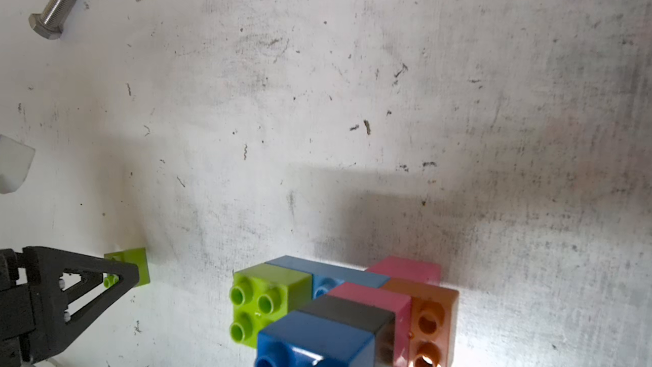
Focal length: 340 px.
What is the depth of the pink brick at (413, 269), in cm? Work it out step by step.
True size: about 3.6 cm
Edges: (376, 263), (441, 275)
Size in pixels = sqrt((441 - 376)^2 + (275 - 263)^2) = 66 px
Depth = focal length * true size / size in pixels = 340 * 3.6 / 66 = 18.5 cm
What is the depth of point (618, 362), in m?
0.159
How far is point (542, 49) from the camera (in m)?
0.165
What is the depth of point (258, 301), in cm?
16.5
